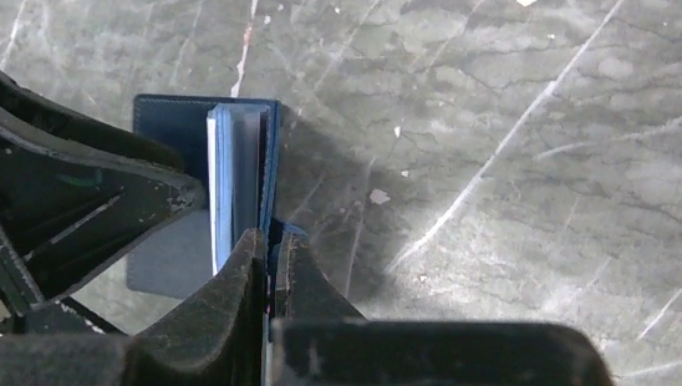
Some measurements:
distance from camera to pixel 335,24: 23 cm.
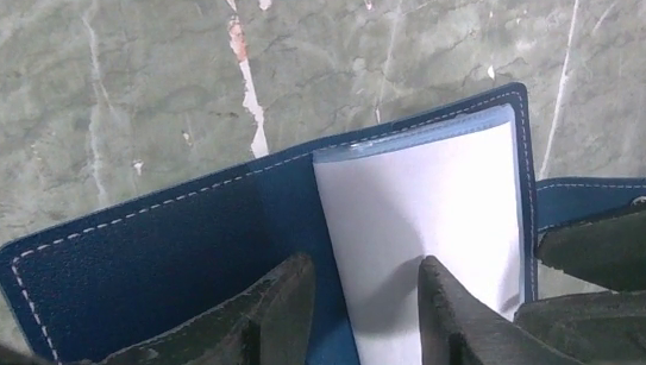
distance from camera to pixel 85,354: 13 cm.
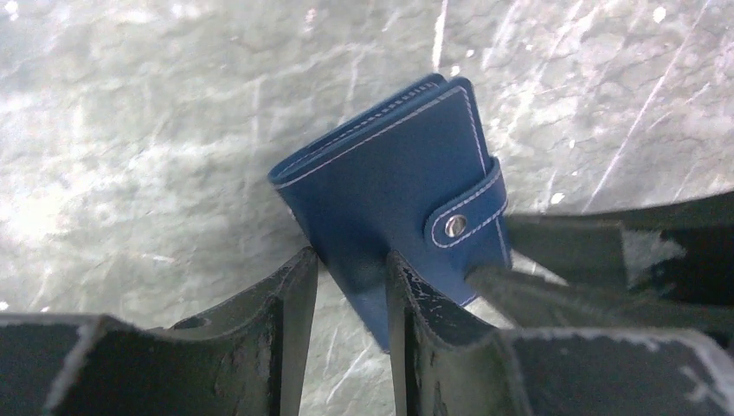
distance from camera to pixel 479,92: 15 cm.
